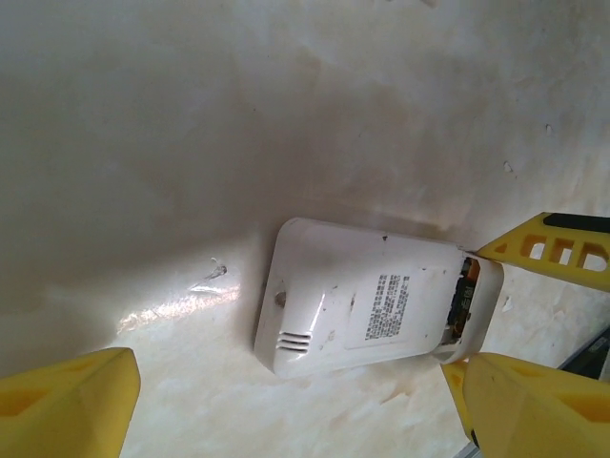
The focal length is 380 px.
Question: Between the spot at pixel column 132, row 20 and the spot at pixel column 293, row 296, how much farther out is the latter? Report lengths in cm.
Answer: 2.8

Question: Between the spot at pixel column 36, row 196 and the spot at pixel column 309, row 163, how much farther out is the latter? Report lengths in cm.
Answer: 4.4

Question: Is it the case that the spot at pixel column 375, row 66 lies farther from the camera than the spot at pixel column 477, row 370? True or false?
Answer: true

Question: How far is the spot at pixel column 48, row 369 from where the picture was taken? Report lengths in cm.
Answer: 7.7

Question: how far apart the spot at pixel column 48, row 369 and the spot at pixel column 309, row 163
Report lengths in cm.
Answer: 9.3

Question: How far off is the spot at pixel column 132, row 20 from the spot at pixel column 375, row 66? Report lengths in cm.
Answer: 8.5

